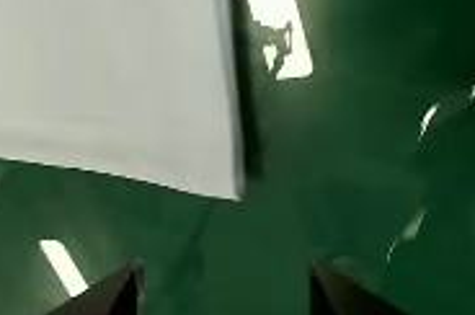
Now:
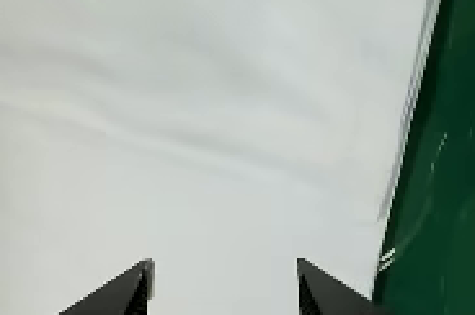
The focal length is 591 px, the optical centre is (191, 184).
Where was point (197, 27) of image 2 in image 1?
out of view
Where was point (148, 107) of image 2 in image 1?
out of view
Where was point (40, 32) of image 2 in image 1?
out of view
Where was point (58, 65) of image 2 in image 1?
out of view
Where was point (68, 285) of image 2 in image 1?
out of view
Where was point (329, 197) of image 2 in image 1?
out of view
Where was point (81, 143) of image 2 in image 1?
out of view
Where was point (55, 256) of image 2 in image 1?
out of view
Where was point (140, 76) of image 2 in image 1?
out of view
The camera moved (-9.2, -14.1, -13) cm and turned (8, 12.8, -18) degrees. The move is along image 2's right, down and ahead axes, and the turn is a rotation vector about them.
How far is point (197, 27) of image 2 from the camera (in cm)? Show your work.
Match in image 1: out of view, so can't triangulate
Depth ~ 28.2 cm
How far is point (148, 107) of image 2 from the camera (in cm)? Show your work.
Match in image 1: out of view, so can't triangulate
Depth ~ 30.6 cm
